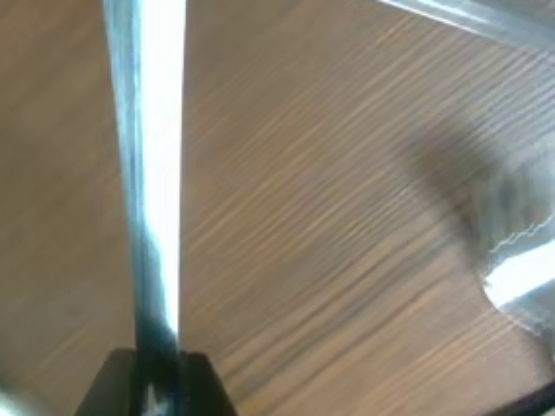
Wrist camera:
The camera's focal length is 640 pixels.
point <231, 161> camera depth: 21.6 centimeters
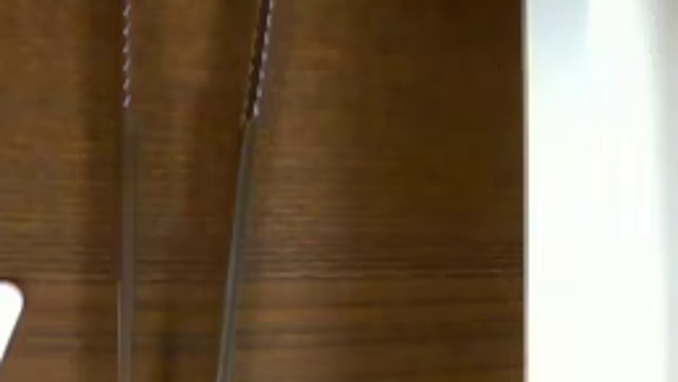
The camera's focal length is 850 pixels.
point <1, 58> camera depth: 23.3 centimeters
